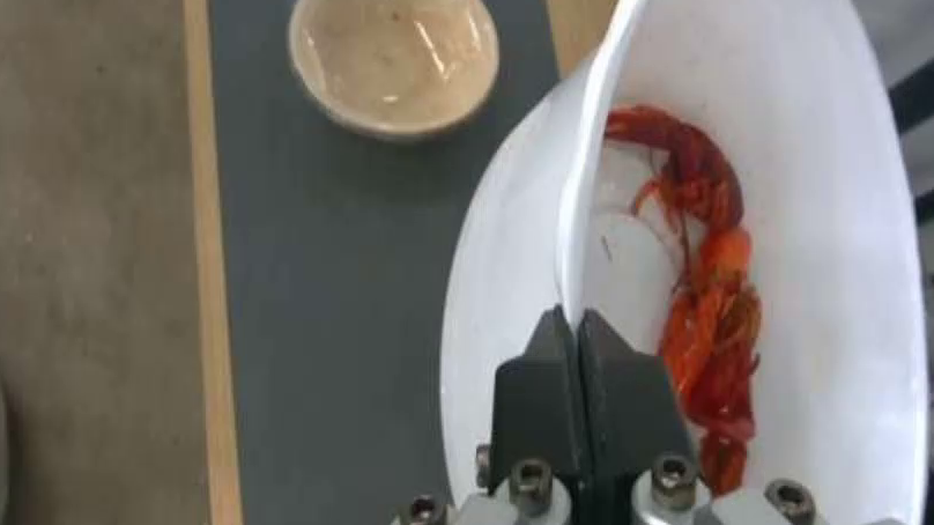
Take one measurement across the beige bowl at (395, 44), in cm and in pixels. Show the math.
Real size ≈ 21.1 cm
Edge pixels: (296, 70), (491, 21)
Apparent size = √((491 - 296)² + (70 - 21)²) = 201 px
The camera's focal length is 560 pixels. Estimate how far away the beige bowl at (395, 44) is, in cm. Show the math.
Depth = focal length × real size / apparent size = 560 × 21.1 / 201 = 58.8 cm
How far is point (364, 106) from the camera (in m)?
0.57
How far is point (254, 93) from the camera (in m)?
0.56
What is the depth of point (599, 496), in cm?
9.9
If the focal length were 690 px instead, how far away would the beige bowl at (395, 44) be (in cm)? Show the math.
Depth = focal length × real size / apparent size = 690 × 21.1 / 201 = 72.4 cm
